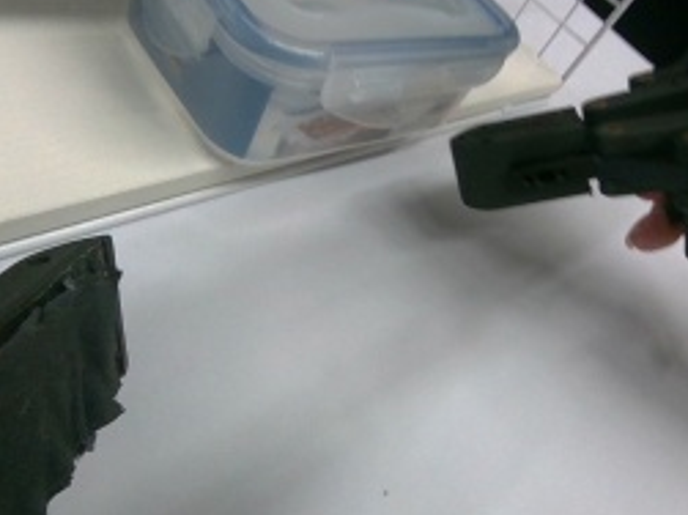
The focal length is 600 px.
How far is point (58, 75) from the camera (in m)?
0.182
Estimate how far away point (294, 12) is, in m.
0.167
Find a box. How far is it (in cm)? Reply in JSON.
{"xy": [324, 23], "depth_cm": 16.9}
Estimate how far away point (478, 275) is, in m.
0.230
